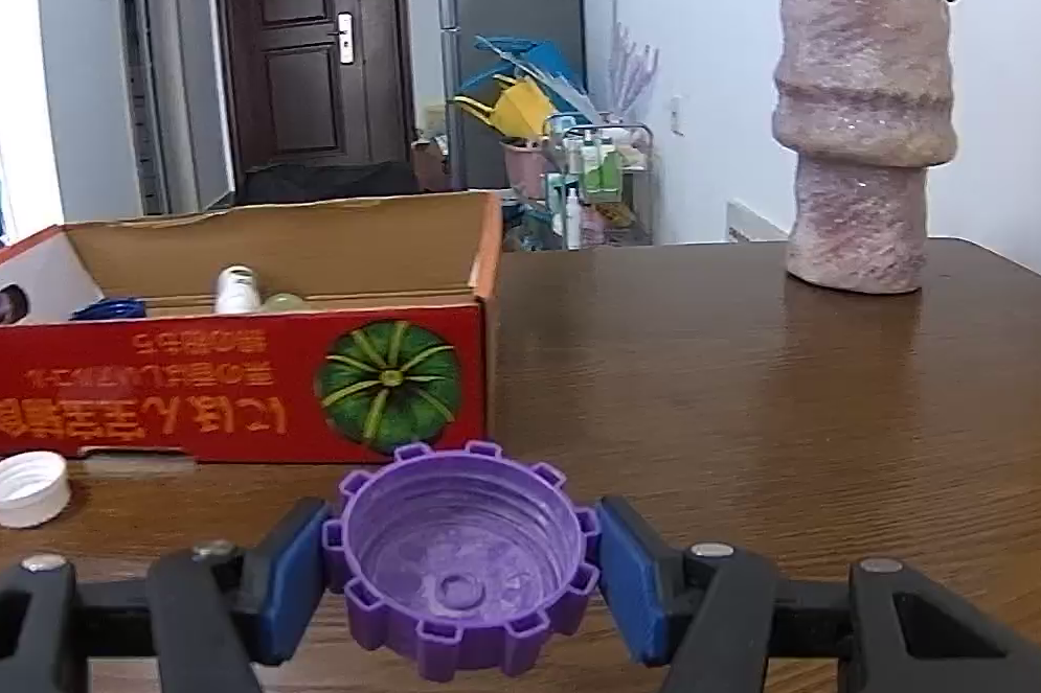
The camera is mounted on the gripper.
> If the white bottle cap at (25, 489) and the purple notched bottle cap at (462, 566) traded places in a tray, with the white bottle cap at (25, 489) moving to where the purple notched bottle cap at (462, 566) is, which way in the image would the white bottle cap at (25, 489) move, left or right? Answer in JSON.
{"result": "right"}
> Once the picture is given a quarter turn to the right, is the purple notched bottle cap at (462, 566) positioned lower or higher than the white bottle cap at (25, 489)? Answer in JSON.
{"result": "lower"}
